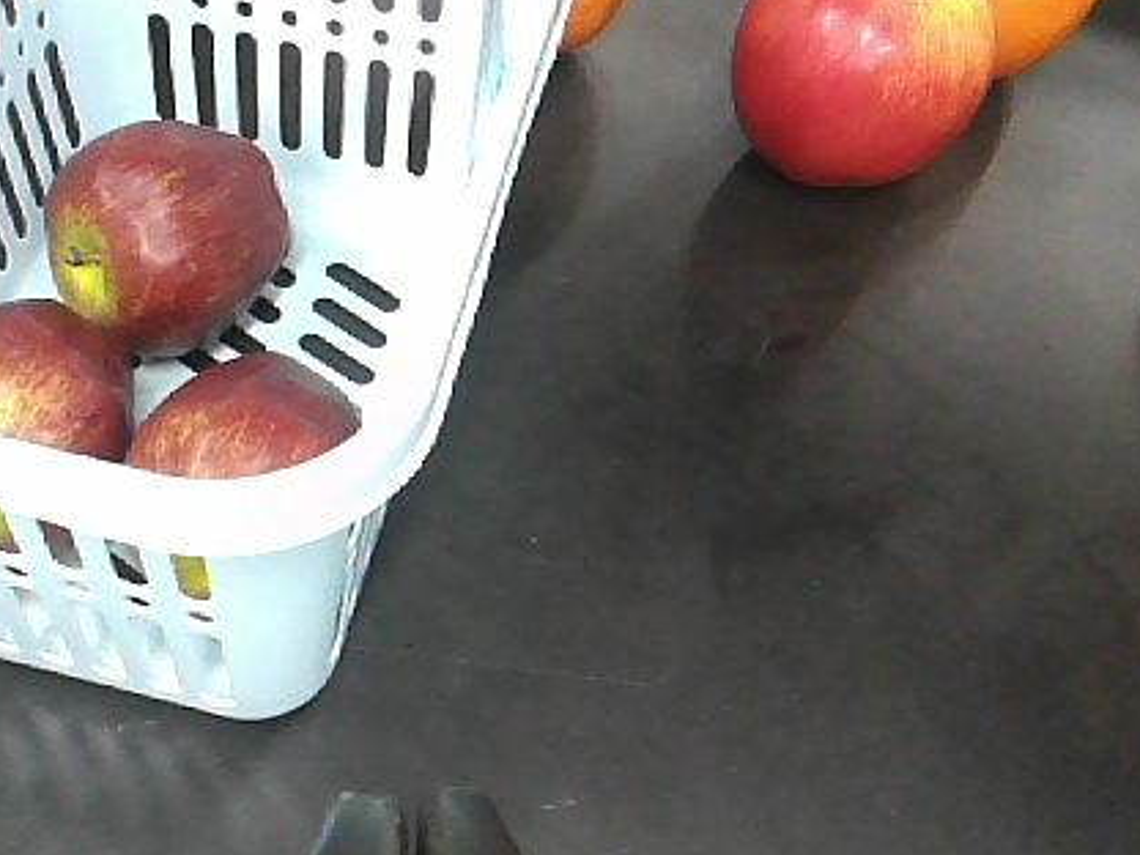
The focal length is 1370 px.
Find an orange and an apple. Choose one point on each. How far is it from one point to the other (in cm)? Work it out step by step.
Orange: at (1045, 17), depth ≈ 50.6 cm
Apple: at (861, 58), depth ≈ 46.1 cm
Offset across the image ≈ 8.7 cm
Depth offset = 50.6 − 46.1 = 4.5 cm
Total distance = √(offset across the image² + depth offset²) = √(8.7² + 4.5²) = 9.8 cm
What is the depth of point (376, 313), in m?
0.49
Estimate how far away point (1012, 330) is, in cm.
51.7
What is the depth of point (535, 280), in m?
0.51
